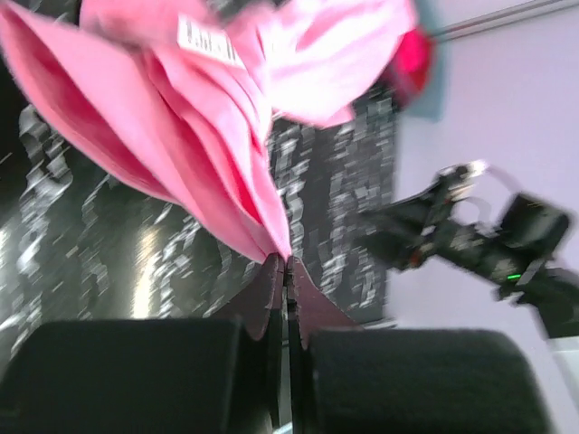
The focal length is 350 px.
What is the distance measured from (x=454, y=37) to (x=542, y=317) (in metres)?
0.748

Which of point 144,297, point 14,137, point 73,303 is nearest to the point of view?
point 14,137

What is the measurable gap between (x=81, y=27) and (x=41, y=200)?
0.481 ft

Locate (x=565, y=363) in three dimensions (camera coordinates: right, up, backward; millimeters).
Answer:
(317, -166, -402)

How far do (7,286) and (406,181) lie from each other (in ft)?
2.751

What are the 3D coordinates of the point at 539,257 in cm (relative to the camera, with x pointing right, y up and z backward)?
(29.2, -4.3, -41.0)

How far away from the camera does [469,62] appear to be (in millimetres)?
849

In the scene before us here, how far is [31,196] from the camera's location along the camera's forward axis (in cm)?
26.8

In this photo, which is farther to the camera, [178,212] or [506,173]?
[506,173]

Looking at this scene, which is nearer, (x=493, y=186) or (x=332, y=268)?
(x=332, y=268)

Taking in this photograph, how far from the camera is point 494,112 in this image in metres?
0.803

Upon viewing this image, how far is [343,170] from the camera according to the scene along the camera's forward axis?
2.105 feet

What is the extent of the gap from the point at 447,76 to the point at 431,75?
0.039m

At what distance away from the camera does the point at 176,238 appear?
0.373 meters

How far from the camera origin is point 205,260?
0.403m

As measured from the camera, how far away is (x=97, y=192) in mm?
307

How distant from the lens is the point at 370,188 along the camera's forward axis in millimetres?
733

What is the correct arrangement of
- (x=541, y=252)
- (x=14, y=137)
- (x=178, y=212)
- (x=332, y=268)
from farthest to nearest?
(x=332, y=268) > (x=541, y=252) > (x=178, y=212) > (x=14, y=137)

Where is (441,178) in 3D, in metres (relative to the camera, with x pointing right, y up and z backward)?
(0.188, 0.052, -0.439)

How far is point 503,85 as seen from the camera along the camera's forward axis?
0.798 m

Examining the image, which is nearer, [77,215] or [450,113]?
[77,215]

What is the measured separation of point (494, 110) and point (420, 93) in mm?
171

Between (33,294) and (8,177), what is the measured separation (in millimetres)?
91
